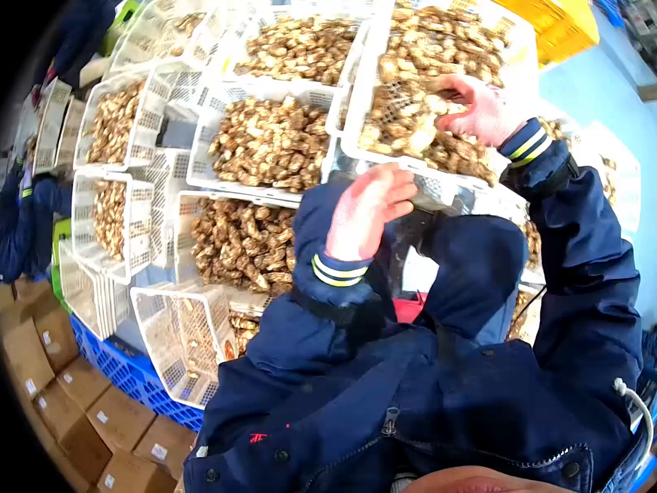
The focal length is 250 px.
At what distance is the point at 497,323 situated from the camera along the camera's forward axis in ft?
1.238

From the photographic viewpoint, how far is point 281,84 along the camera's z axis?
66.6 cm

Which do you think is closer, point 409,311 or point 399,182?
point 399,182

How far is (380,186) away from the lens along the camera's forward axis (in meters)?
0.277

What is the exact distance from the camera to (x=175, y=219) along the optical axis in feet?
2.439

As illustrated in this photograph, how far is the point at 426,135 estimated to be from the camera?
282 mm

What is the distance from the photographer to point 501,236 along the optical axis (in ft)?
1.191

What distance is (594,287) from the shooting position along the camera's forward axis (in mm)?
160

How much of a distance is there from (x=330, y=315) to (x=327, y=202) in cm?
16.7

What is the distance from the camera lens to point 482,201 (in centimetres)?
80.3

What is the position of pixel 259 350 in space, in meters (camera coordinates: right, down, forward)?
(-0.096, 0.136, 0.306)

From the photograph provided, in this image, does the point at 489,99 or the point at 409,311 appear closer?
the point at 489,99

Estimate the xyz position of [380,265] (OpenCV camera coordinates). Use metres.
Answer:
(0.090, 0.033, 0.432)

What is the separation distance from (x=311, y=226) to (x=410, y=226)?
0.580 m

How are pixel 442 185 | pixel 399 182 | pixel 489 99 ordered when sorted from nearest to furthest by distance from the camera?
pixel 489 99 → pixel 399 182 → pixel 442 185

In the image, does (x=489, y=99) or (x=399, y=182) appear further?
(x=399, y=182)

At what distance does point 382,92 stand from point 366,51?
4.79 inches

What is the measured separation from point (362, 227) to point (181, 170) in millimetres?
770

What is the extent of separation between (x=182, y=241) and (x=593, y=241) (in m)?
1.042

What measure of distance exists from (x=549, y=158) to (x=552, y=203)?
5.3 centimetres

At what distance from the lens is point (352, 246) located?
0.929ft

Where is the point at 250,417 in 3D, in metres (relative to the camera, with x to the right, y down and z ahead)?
(-0.093, 0.183, 0.220)

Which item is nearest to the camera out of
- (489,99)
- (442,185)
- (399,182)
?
(489,99)
